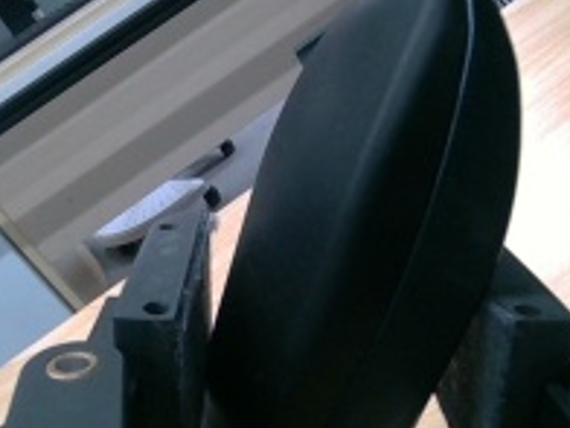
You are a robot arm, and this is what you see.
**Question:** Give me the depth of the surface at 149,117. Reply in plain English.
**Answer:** Roughly 1502mm from the viewpoint.

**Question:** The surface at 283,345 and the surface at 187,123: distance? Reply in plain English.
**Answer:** 1515mm or so.

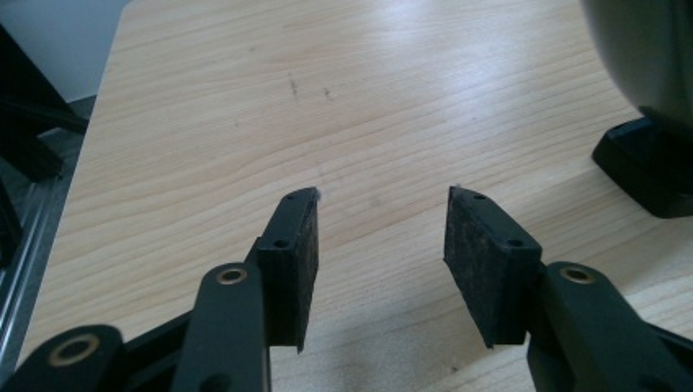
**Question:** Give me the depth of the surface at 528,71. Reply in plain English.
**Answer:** Roughly 229mm from the viewpoint.

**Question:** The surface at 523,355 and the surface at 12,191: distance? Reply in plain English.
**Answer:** 1601mm or so.

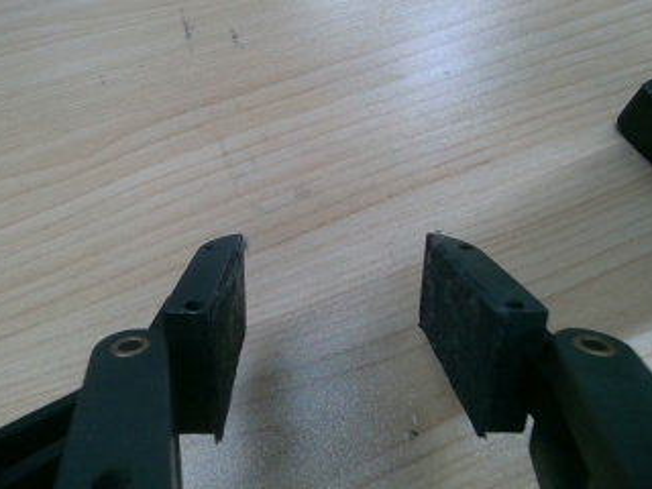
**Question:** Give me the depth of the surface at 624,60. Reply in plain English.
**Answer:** Roughly 181mm from the viewpoint.

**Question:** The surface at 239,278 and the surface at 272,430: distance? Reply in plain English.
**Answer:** 43mm or so.

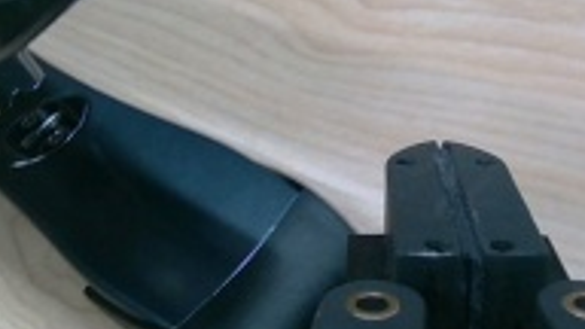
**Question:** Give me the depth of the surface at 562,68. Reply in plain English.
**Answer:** Roughly 181mm from the viewpoint.

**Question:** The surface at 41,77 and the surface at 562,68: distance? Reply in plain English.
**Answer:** 145mm or so.

